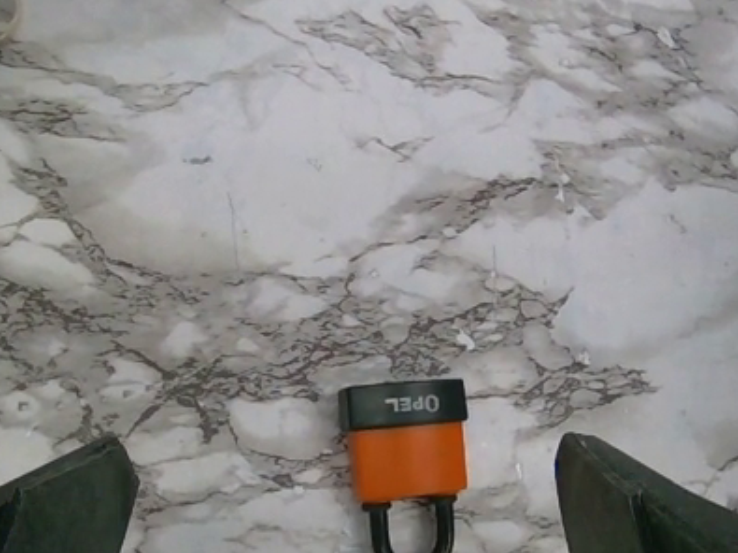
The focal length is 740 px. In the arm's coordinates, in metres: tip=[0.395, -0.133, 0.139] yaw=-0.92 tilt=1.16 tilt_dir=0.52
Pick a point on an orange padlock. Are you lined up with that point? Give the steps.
Orange padlock: pixel (404, 458)
Where the gripper would land if lowered straight down: (258, 499)
Gap right in the image ≈ 0.048 m
Gap up in the image ≈ 0.014 m
Image right, in the arm's axes = (cos(yaw), sin(yaw)) = (cos(-0.92), sin(-0.92)) = (0.606, -0.796)
Image up, in the arm's axes = (-sin(yaw), cos(yaw)) = (0.796, 0.606)
Move = gap right · image right + gap up · image up = 0.048 · (0.606, -0.796) + 0.014 · (0.796, 0.606) = (0.040, -0.030) m
Goal = tip + move = (0.395, -0.133) + (0.040, -0.030) = (0.435, -0.163) m
Length of the move = √(0.040² + (-0.030)²) = 0.050 m
Lined up (within 0.02 m)? 0.050 ≥ 0.02, so no
